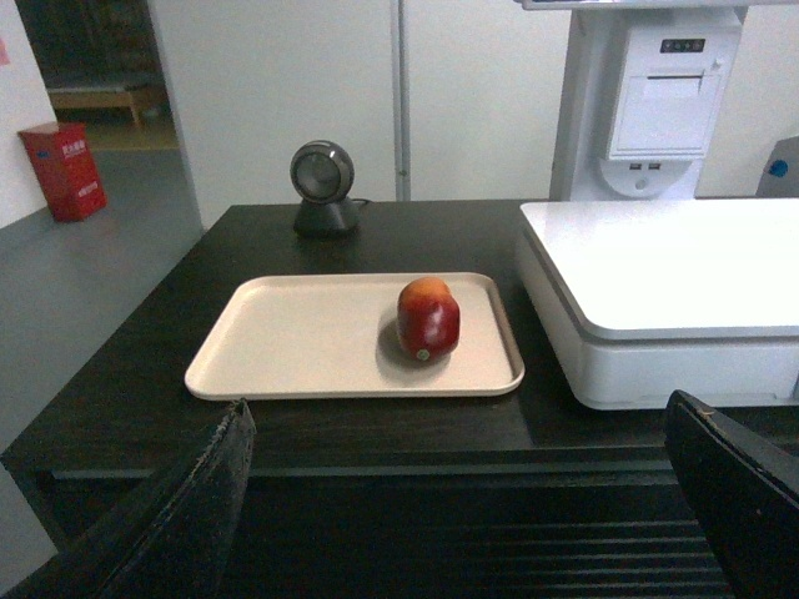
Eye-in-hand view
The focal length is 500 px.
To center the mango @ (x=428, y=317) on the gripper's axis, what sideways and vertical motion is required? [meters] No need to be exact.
In the gripper's frame, pointing the fingers straight at the mango @ (x=428, y=317) calls for a shift of 0.01 meters right and 0.16 meters down.
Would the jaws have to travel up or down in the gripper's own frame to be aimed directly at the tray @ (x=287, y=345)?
In the tool frame, the vertical direction toward the tray @ (x=287, y=345) is down.
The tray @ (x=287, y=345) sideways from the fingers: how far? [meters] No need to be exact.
The left/right gap between the gripper fingers and the tray @ (x=287, y=345) measures 0.13 meters left.
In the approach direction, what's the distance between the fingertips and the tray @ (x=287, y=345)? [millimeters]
Projected onto the approach axis, the distance from the fingertips to the tray @ (x=287, y=345) comes to 343 millimeters.
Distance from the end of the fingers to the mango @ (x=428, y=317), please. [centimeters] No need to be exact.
Right now, the mango @ (x=428, y=317) is 34 centimeters from the gripper tips.
